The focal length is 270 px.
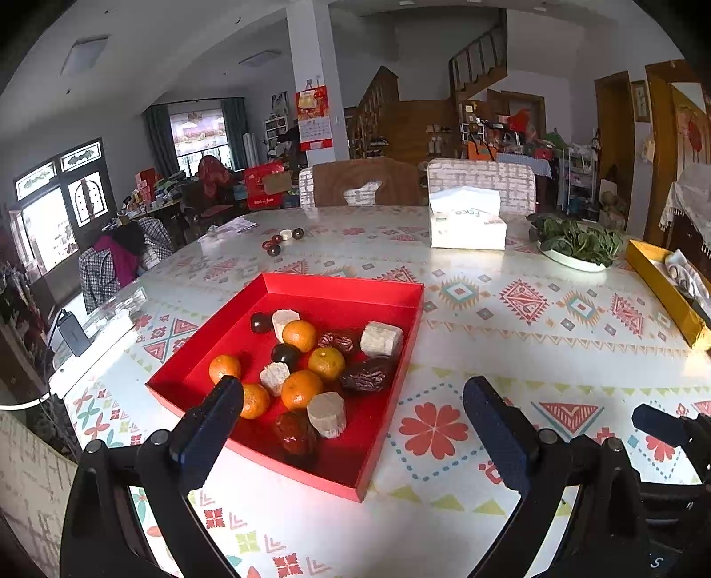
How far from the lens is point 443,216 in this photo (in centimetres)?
44.2

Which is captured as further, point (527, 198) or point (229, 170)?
point (229, 170)

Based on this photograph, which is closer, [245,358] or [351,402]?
[351,402]

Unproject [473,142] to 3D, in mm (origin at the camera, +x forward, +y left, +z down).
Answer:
(2122, -1141, -1500)

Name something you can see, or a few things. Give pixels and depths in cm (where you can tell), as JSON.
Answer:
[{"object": "red tray", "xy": [342, 284], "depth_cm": 34.1}, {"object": "yellow box", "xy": [667, 289]}, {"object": "tissue box", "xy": [467, 222], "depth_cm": 42.5}]

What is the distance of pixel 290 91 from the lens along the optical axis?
4.872 m

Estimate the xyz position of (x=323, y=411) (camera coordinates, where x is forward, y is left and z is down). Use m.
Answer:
(0.181, 0.021, 0.079)

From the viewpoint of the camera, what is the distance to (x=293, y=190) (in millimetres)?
2665

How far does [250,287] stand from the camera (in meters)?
0.362

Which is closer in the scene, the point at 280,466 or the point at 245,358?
the point at 280,466

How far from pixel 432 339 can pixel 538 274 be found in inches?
9.40

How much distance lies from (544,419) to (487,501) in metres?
0.088

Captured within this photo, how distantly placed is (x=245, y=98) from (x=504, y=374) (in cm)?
769.6

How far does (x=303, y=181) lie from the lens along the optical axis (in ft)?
3.347

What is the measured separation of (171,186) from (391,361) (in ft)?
13.187

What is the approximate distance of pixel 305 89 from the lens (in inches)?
81.56

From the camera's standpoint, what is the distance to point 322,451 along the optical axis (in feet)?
0.605

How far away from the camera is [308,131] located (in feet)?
7.655
